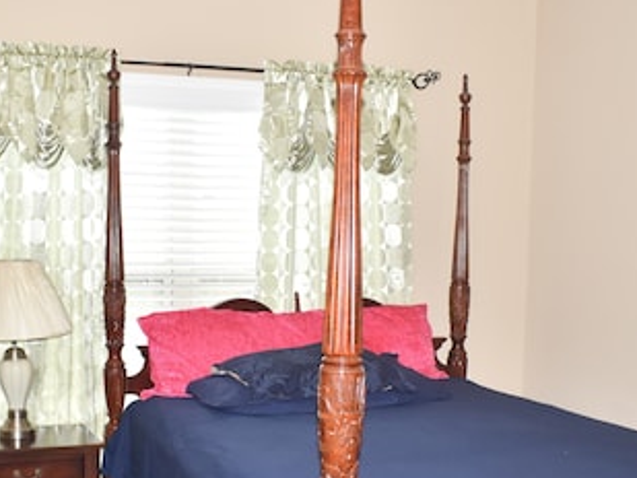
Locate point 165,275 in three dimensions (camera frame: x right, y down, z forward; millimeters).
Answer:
(-622, 147, 4052)

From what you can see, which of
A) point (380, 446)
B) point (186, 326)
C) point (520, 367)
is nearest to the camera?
point (380, 446)

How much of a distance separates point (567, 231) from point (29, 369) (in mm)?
2376

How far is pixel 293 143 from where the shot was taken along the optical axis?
408 centimetres

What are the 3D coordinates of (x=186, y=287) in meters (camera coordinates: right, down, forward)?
(-0.54, 0.20, 4.08)

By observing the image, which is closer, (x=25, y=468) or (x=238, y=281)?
(x=25, y=468)

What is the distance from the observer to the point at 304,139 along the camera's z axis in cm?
409

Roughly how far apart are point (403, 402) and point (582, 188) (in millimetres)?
1436

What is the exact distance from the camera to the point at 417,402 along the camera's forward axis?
139 inches

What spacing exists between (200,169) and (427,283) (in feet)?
3.79

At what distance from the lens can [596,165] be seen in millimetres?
4287

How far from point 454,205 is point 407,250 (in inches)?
16.5

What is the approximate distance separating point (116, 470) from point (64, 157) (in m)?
1.19

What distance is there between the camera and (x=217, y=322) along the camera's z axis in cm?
372

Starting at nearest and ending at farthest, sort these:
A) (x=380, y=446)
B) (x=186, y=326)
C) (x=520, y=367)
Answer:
(x=380, y=446)
(x=186, y=326)
(x=520, y=367)

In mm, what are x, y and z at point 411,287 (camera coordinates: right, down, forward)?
(409, 216, 4452)

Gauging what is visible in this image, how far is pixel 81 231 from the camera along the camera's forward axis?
377 centimetres

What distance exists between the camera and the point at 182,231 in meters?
4.07

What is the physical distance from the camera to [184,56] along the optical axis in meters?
4.04

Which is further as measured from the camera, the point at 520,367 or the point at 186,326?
the point at 520,367

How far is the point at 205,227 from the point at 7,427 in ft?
3.78

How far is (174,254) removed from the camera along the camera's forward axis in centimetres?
406
